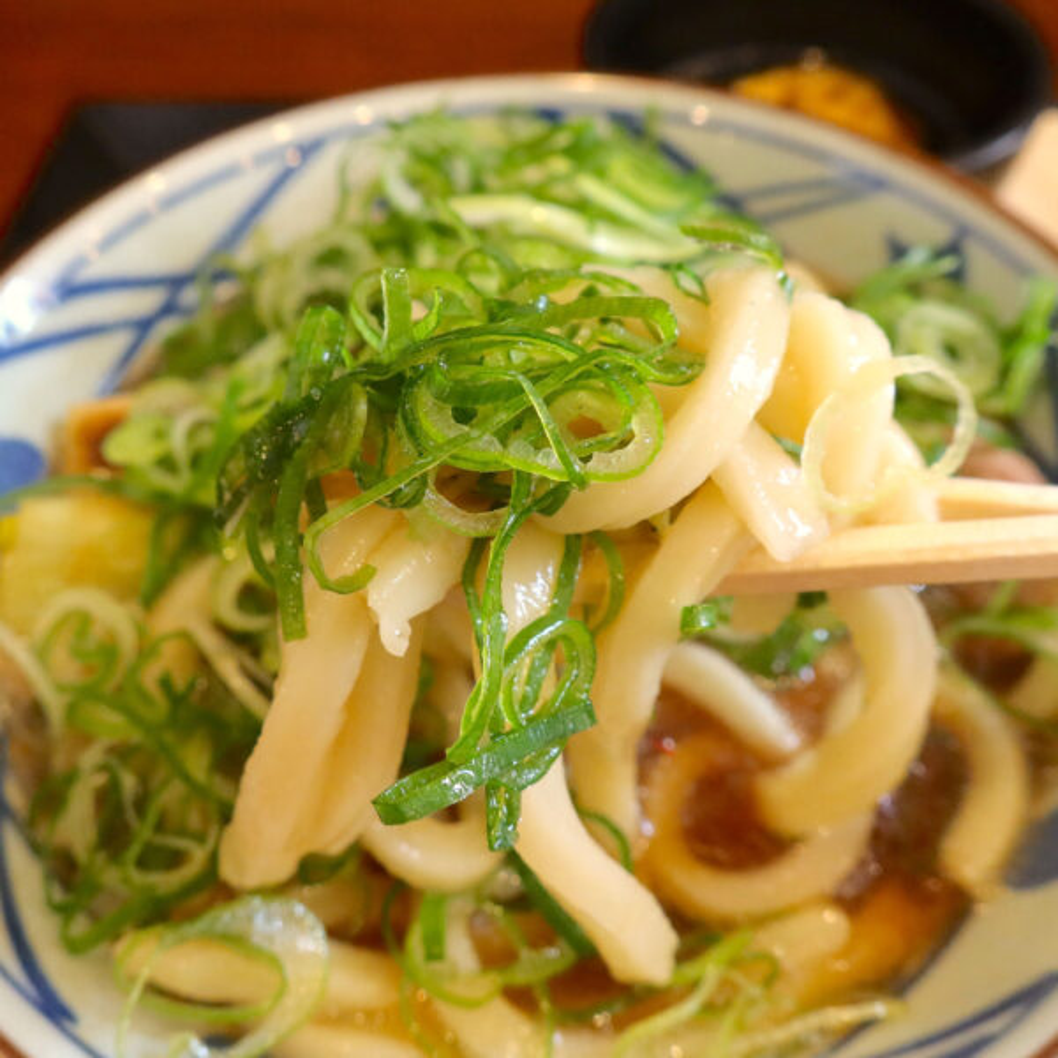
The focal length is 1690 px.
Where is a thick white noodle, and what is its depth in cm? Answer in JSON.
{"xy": [559, 820], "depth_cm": 19.9}
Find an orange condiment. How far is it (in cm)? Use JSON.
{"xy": [831, 99], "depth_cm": 34.8}
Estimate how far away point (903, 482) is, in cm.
19.7
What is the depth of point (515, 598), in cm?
18.5
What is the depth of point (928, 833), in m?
0.236
